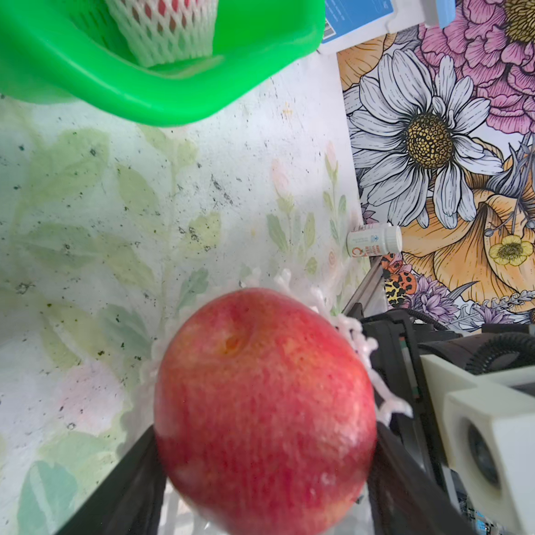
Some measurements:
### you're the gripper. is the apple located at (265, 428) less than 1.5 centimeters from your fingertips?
Nope

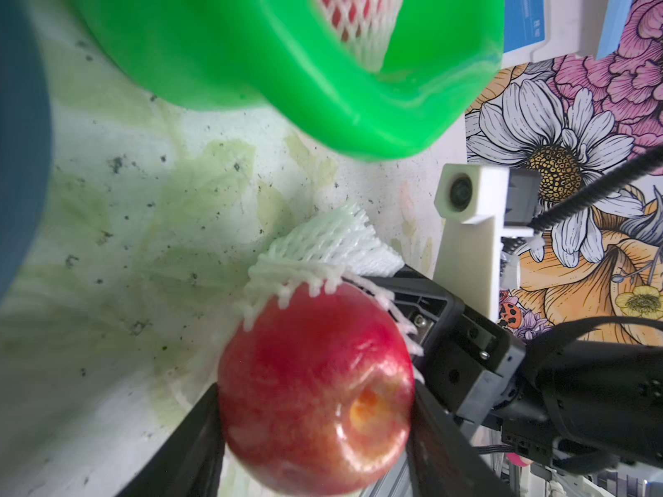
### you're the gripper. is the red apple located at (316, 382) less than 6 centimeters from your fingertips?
Yep

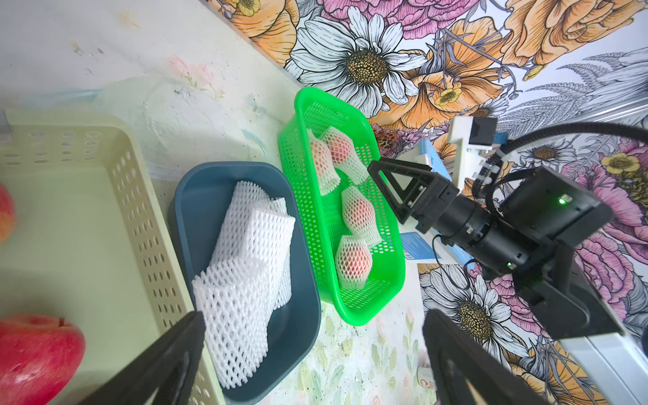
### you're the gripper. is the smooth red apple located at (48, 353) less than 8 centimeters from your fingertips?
Nope

